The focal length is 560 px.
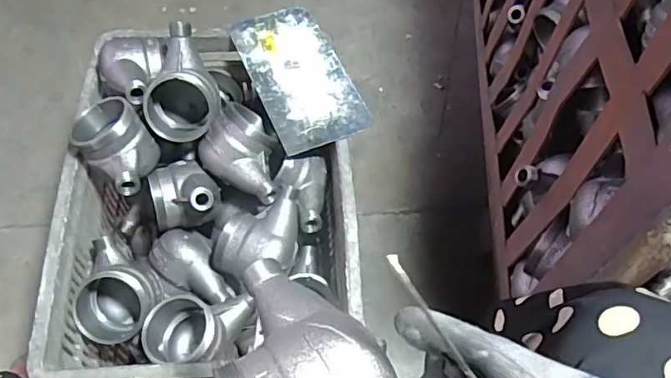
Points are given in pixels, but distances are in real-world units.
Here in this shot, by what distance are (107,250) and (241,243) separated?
16.8 centimetres

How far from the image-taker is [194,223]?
75.7cm

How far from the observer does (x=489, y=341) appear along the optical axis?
26.0 centimetres

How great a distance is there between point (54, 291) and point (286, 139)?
326 millimetres

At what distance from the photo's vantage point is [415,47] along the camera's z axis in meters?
1.303

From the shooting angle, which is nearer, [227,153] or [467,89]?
[227,153]

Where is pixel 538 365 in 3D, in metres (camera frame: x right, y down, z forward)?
(0.091, 0.079, 0.249)

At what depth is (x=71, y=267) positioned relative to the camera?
0.660 metres

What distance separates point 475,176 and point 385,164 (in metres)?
0.174

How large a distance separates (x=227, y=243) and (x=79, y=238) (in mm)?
184

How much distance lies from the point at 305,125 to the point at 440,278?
38.0 cm

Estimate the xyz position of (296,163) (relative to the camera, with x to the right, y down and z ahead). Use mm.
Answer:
(-52, -34, 744)

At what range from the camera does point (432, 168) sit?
1100 millimetres

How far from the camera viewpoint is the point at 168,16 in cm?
133.0

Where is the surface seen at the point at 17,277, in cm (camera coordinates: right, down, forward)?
(-57.4, 16.1, 100.1)

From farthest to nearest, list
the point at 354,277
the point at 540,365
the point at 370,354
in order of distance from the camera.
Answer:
1. the point at 354,277
2. the point at 370,354
3. the point at 540,365

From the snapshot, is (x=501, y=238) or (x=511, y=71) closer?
(x=501, y=238)

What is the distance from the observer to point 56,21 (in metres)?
1.368

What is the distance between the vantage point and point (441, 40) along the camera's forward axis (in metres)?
1.315

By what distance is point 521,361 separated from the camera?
0.824 feet

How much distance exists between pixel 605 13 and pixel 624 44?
5.6 cm

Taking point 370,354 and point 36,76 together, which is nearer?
point 370,354

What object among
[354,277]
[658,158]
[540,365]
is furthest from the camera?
[354,277]
